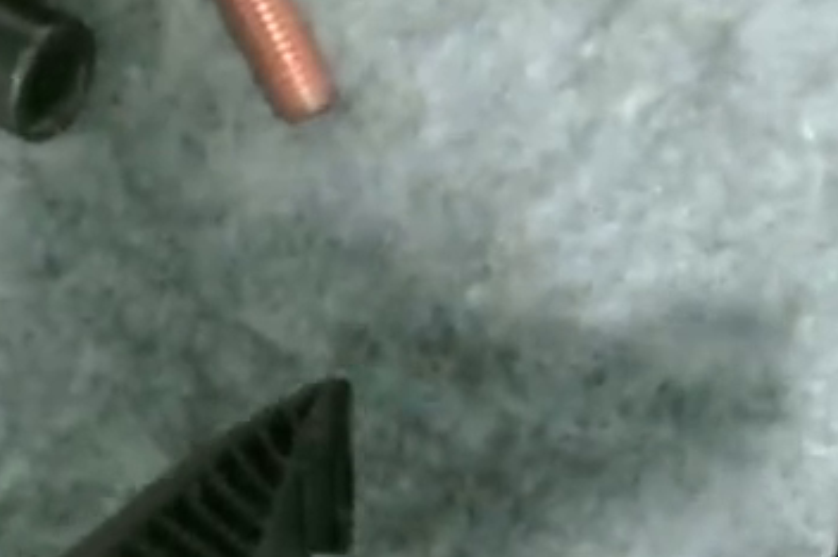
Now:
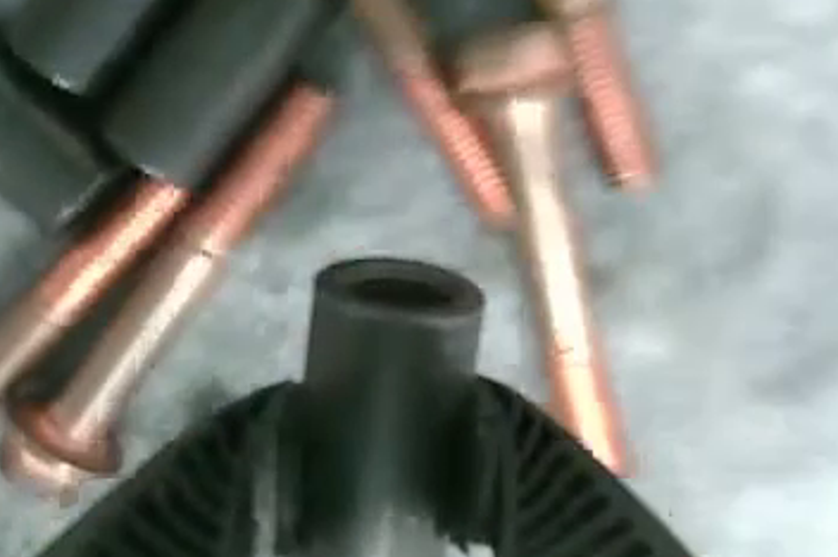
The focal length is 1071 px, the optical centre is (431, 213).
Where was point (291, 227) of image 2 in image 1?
out of view
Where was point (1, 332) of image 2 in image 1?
out of view
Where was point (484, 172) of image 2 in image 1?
out of view
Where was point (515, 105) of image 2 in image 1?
out of view
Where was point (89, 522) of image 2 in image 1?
on the gripper
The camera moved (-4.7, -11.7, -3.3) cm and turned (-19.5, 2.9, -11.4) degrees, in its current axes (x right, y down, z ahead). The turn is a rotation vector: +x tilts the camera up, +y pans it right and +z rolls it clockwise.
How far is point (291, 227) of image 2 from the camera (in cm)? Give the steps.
In image 1: out of view, so can't triangulate
Estimated depth ~ 16.7 cm
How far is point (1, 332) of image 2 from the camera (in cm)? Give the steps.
In image 1: out of view, so can't triangulate
Estimated depth ~ 16.5 cm
